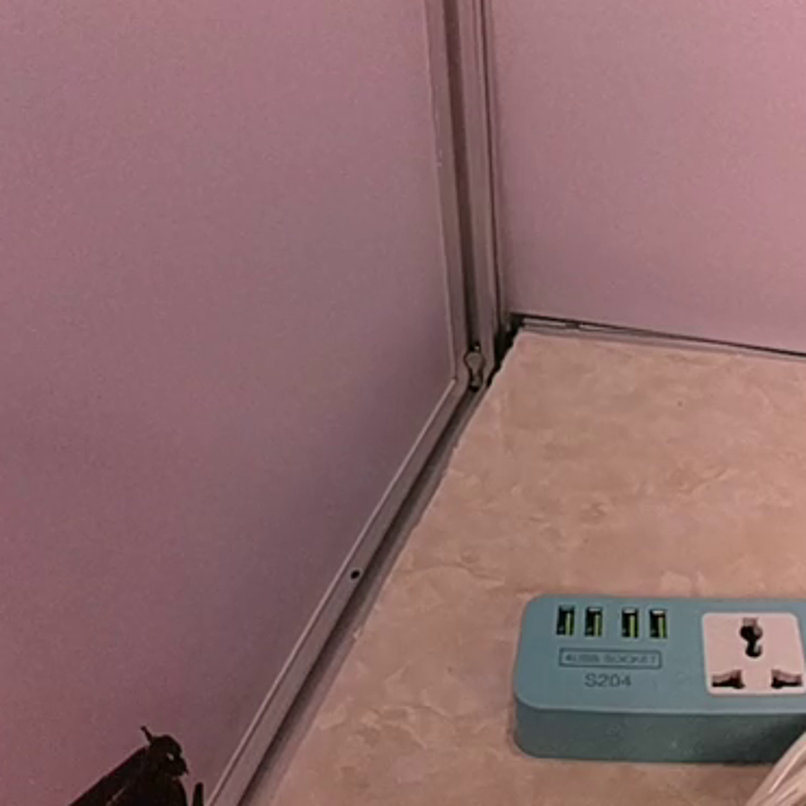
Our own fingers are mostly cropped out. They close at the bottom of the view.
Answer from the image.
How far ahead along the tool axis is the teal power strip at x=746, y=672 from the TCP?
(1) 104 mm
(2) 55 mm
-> (1)
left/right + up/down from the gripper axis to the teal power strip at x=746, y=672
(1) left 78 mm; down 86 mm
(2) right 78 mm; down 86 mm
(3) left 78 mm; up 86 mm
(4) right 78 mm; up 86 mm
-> (2)
